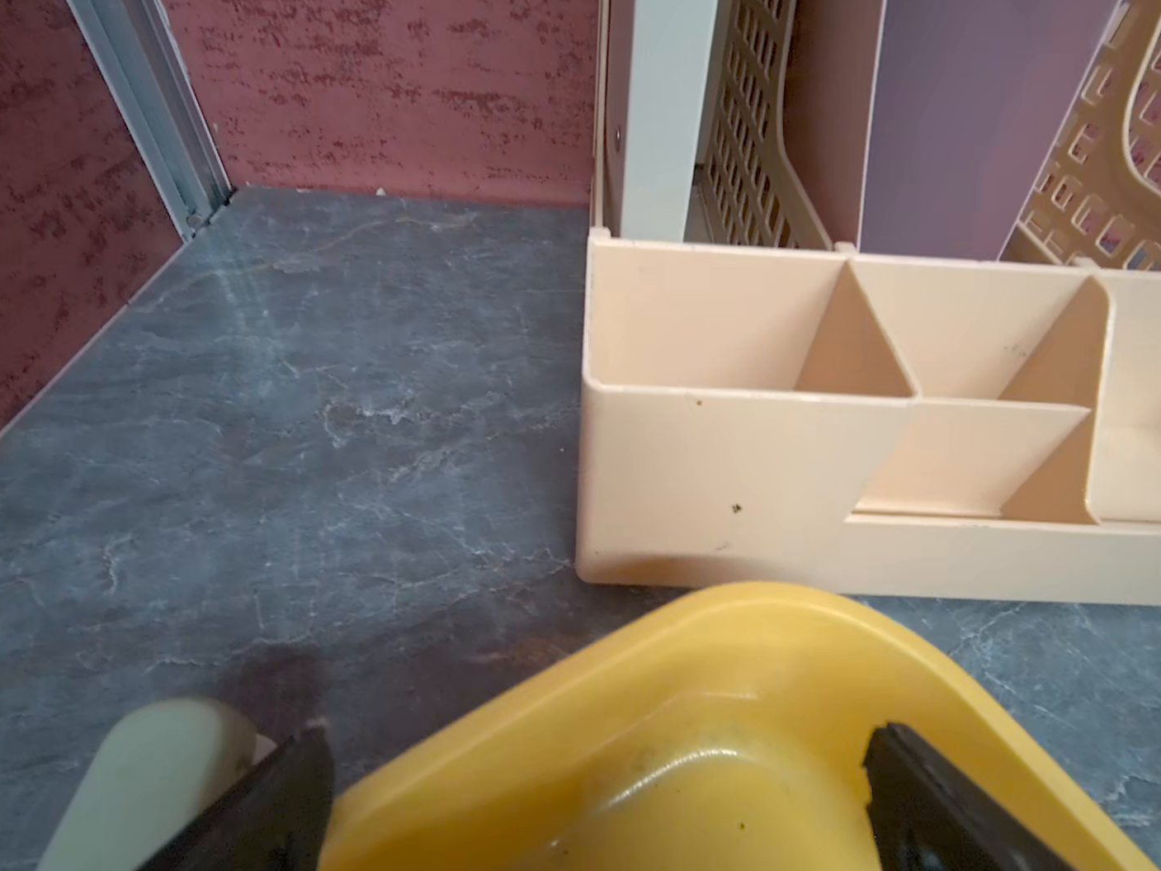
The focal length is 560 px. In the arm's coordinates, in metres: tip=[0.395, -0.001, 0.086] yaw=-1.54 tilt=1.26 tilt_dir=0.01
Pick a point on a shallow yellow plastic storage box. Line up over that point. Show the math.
Shallow yellow plastic storage box: pixel (644, 796)
Where the gripper would land: (582, 856)
Gap right in the image ~ 0.017 m
Gap up in the image ~ 0.012 m
Image right, in the arm's axes = (cos(yaw), sin(yaw)) = (cos(-1.54), sin(-1.54)) = (0.031, -1.000)
Image up, in the arm's axes = (-sin(yaw), cos(yaw)) = (1.000, 0.031)
Move = gap right * image right + gap up * image up = 0.017 * (0.031, -1.000) + 0.012 * (1.000, 0.031) = (0.013, -0.017) m
Goal = tip + move = (0.395, -0.001) + (0.013, -0.017) = (0.408, -0.018) m
Length of the move = sqrt(0.013**2 + (-0.017)**2) = 0.021 m
Lined up before the move (within 0.02 m)? 0.021 >= 0.02, so no
